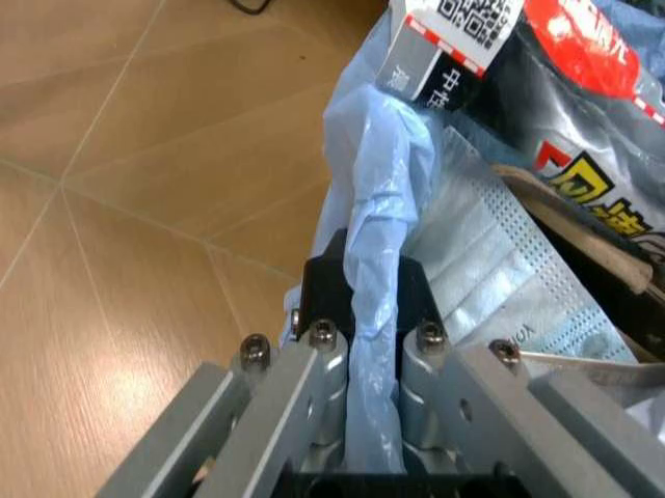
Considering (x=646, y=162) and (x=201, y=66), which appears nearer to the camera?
(x=646, y=162)

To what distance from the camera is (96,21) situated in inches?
20.98

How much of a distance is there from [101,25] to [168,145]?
0.656ft

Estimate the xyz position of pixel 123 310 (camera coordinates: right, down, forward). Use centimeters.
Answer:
(-25.5, 5.6, 41.2)

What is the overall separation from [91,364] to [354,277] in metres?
0.412

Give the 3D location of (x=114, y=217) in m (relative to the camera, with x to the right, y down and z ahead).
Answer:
(-0.286, -0.033, 0.445)

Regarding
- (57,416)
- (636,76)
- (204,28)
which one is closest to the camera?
(636,76)

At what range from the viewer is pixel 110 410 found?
0.377 metres

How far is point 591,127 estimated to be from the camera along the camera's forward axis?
8.2 centimetres

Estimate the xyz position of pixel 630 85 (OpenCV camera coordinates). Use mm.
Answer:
(70, -29, 78)

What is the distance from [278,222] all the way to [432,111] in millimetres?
436

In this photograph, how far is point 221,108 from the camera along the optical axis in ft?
1.803

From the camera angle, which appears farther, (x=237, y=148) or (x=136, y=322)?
(x=237, y=148)

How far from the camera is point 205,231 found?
1.556 ft

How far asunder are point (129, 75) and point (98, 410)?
37.3 centimetres

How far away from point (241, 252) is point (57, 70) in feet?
1.107

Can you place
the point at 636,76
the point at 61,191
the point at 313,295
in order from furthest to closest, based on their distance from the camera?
the point at 61,191, the point at 313,295, the point at 636,76

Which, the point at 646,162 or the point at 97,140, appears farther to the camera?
the point at 97,140

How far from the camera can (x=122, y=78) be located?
51.5cm

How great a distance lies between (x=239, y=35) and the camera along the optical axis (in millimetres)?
612

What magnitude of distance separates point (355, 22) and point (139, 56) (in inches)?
16.85

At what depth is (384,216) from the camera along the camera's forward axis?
0.093m

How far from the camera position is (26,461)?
343 millimetres
